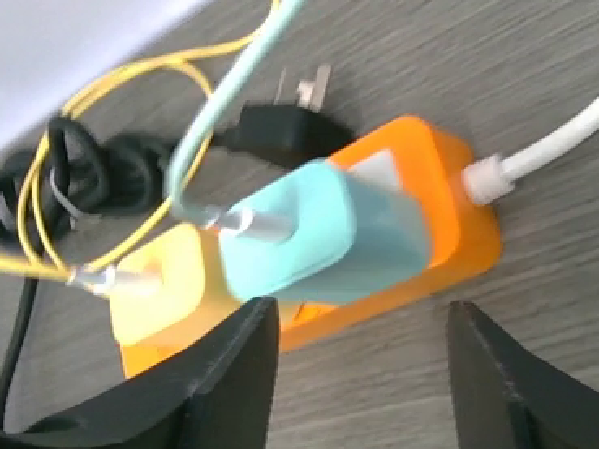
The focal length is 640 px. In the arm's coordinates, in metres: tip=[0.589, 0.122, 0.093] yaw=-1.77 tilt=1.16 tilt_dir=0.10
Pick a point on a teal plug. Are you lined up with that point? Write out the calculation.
Teal plug: at (322, 235)
Where the gripper would land, going straight down: (482, 333)
Offset right in the picture ≈ -0.008 m
Offset up in the picture ≈ 0.020 m
Picture right, in the arm's axes = (cos(yaw), sin(yaw)) = (cos(-1.77), sin(-1.77)) = (-0.198, -0.980)
Picture up, in the arm's axes = (-sin(yaw), cos(yaw)) = (0.980, -0.198)
Move = offset right × picture right + offset up × picture up = -0.008 × (-0.198, -0.980) + 0.020 × (0.980, -0.198) = (0.021, 0.004) m
Goal = tip + move = (0.589, 0.122) + (0.021, 0.004) = (0.610, 0.126) m
Distance to move = √(0.021² + 0.004²) = 0.021 m
Lined up (within 0.02 m)? 0.021 ≥ 0.02, so no
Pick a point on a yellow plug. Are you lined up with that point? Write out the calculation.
Yellow plug: at (166, 287)
Where the gripper would land, going straight down: (482, 333)
Offset right in the picture ≈ -0.062 m
Offset up in the picture ≈ 0.011 m
Picture right, in the arm's axes = (cos(yaw), sin(yaw)) = (cos(-1.77), sin(-1.77)) = (-0.198, -0.980)
Picture up, in the arm's axes = (-sin(yaw), cos(yaw)) = (0.980, -0.198)
Move = offset right × picture right + offset up × picture up = -0.062 × (-0.198, -0.980) + 0.011 × (0.980, -0.198) = (0.023, 0.059) m
Goal = tip + move = (0.589, 0.122) + (0.023, 0.059) = (0.612, 0.181) m
Distance to move = √(0.023² + 0.059²) = 0.063 m
Lined up (within 0.02 m)? 0.063 ≥ 0.02, so no
